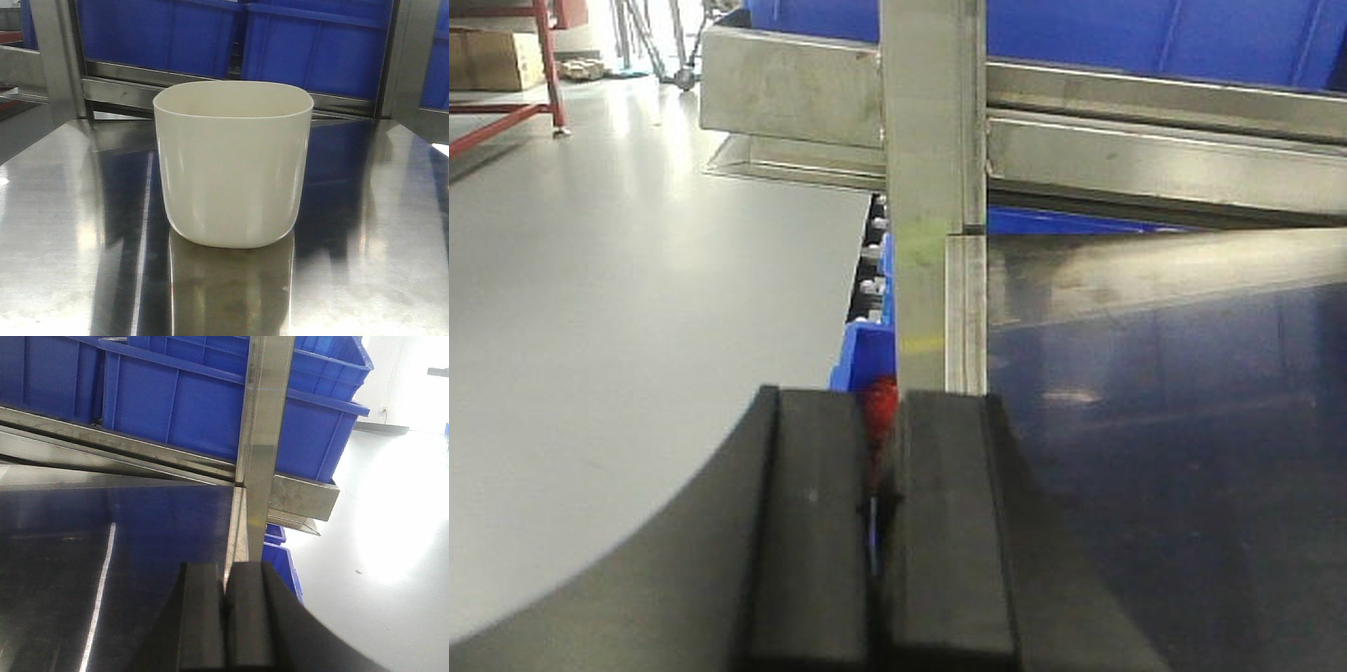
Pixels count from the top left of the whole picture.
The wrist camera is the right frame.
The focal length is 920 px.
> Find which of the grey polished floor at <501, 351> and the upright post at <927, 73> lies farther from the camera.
The grey polished floor
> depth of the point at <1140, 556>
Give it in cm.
33.4 centimeters
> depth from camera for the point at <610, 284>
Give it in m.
2.202 meters
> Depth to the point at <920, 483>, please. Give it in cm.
9.6 centimeters
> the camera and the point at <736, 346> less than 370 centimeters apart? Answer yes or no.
Yes
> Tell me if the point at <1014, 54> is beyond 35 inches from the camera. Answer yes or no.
No
